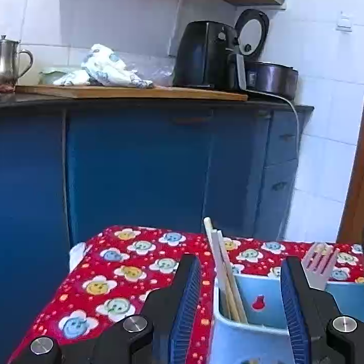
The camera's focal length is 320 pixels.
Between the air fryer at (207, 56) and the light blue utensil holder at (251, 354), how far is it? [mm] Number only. 1105
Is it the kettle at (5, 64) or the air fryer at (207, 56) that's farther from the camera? air fryer
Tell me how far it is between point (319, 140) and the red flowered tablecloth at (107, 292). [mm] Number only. 1387
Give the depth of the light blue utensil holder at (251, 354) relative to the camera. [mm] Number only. 171
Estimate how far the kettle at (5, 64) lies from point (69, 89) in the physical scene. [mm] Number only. 414
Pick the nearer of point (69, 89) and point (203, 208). point (69, 89)
